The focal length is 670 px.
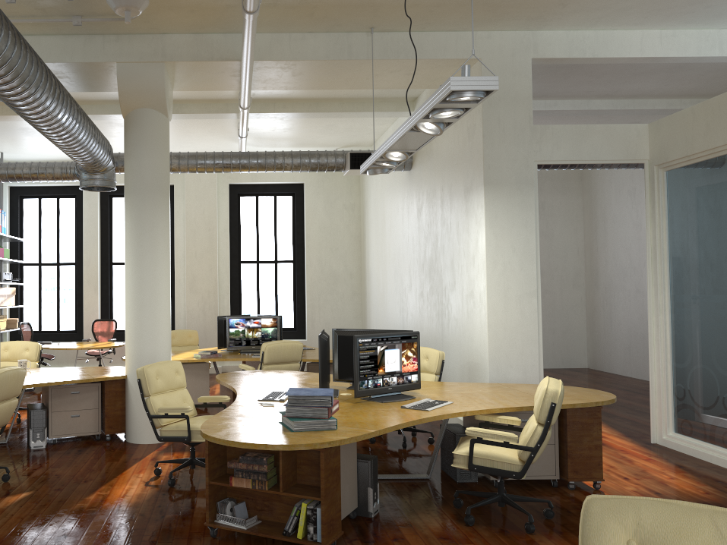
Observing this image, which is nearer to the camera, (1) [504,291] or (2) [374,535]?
(2) [374,535]

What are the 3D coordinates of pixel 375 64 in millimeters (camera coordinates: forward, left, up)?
(7539, -121, 2286)

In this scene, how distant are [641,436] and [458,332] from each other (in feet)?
7.28

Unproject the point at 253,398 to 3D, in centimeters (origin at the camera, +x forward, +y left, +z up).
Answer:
(568, 93, -108)

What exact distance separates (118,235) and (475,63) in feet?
47.9

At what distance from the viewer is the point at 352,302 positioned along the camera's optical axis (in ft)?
46.9

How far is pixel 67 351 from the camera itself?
516 inches

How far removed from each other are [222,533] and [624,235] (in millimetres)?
11210

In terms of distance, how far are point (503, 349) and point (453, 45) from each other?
3.30 metres

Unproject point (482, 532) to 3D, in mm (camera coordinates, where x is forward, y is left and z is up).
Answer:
(4813, -789, -1768)

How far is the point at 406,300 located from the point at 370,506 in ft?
19.6

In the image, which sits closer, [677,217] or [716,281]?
[716,281]

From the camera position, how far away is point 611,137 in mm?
7850

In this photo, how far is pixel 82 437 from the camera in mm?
7281

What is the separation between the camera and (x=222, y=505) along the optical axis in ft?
14.6

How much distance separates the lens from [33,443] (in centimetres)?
667

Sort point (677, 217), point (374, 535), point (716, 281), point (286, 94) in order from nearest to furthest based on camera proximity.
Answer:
point (374, 535)
point (716, 281)
point (677, 217)
point (286, 94)

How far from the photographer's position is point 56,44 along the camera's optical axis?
674 cm

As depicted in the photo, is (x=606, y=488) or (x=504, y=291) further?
(x=504, y=291)

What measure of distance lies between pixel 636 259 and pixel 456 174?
637cm

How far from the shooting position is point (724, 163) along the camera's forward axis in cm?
696

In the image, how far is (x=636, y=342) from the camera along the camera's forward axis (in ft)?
44.3

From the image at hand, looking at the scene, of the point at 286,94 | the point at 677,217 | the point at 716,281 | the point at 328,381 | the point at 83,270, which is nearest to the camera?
the point at 328,381
